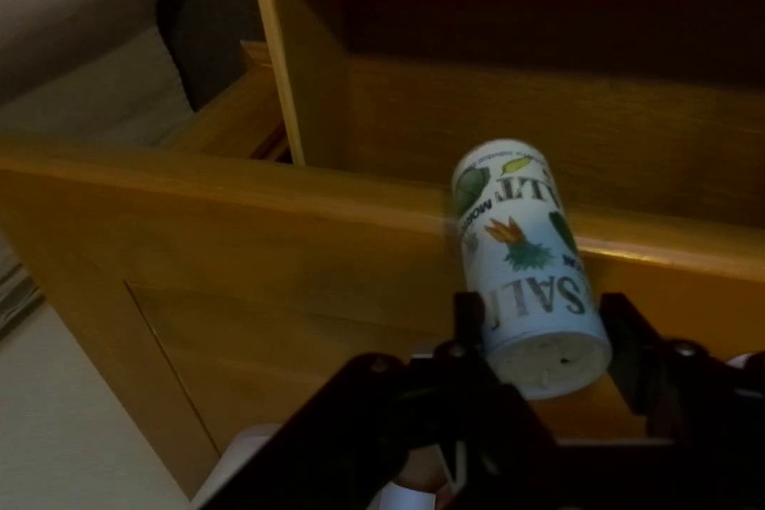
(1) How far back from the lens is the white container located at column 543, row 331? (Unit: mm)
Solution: Close to 143 mm.
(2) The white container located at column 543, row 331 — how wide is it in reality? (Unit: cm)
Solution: Roughly 3.7 cm.
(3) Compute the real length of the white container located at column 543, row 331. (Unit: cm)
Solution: It measures roughly 9.0 cm.
